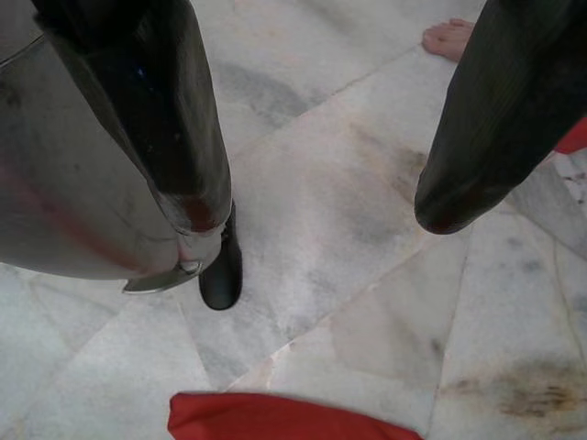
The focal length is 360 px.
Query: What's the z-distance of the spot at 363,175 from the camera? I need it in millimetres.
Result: 633
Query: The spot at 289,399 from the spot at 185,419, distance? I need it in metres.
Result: 0.156
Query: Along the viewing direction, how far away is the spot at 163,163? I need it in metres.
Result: 0.063
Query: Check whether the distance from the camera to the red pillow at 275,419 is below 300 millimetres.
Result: nope
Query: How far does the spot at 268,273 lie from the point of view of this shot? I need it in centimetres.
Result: 59.6
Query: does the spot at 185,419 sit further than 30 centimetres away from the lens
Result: yep
